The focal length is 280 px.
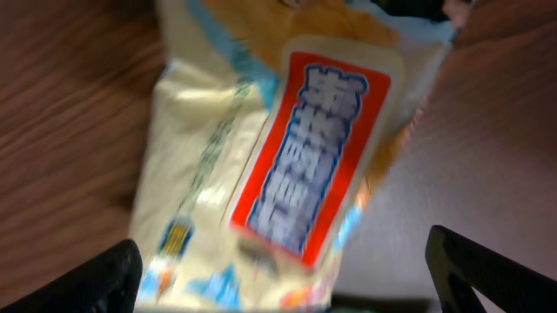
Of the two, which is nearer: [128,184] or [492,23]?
[492,23]

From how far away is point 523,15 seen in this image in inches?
4.94

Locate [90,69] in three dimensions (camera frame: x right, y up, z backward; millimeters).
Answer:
(-88, 41, -134)

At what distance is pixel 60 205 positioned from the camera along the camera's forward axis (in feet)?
0.532

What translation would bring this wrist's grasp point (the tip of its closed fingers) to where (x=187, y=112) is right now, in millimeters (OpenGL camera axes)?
(-42, 55, -41)

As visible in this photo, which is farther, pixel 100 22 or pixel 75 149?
pixel 75 149

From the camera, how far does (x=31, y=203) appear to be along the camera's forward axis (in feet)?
0.530

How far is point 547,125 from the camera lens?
0.145m

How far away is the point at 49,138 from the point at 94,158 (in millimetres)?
24

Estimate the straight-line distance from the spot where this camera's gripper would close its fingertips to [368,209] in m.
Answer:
0.087

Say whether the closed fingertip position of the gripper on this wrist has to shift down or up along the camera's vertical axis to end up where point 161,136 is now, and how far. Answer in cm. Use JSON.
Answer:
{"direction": "up", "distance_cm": 4.4}

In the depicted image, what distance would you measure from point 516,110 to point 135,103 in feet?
0.630

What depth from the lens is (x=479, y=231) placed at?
0.169 metres

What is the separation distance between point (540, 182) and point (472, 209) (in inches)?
1.52

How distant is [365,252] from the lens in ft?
0.575

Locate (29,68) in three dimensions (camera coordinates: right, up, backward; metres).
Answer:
(-0.118, 0.041, -0.133)

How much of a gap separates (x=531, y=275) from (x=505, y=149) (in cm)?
11.5

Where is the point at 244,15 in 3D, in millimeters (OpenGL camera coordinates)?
(-13, 60, -121)

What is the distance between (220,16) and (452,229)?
0.570 feet

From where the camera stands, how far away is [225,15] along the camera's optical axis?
12.2 centimetres

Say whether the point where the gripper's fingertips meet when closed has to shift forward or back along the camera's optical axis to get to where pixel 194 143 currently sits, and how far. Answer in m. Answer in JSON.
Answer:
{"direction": "forward", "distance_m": 0.039}

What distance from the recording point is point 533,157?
151 millimetres

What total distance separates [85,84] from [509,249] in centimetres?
25.9

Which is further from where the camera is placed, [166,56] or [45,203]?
[45,203]

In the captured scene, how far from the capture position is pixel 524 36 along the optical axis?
129 millimetres
